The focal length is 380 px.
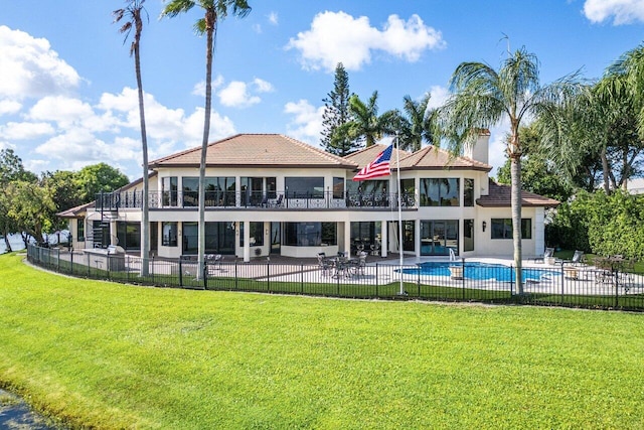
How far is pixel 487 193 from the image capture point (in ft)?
84.2

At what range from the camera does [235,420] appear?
6770 mm

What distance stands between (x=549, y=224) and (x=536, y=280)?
46.3 feet

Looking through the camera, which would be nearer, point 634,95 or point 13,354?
point 13,354

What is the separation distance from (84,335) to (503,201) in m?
23.1

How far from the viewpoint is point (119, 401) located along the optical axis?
771cm

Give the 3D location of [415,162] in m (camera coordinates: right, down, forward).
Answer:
(6.03, -3.39, 24.58)

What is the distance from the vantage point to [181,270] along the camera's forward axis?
609 inches

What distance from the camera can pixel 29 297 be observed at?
47.8 feet

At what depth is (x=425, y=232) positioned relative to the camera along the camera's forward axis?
2461 centimetres

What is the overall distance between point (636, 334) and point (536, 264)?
38.4 feet

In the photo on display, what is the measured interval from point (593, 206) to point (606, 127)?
13.4 metres

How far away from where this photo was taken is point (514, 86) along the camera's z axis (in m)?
12.8

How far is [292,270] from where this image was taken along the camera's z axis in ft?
59.4

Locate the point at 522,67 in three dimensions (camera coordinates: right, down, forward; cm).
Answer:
(672, -492, 1270)

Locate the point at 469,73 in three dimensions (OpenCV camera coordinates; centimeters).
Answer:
(516, -497, 1327)

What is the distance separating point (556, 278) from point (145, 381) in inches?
647

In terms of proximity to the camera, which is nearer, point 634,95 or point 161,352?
point 161,352

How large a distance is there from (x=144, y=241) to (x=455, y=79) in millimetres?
15137

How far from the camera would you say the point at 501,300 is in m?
12.5

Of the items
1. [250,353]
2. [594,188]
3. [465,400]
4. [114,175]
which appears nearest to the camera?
[465,400]

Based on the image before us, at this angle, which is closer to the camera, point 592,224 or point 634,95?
point 634,95

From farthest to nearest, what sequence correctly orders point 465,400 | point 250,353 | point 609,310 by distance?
point 609,310 > point 250,353 > point 465,400
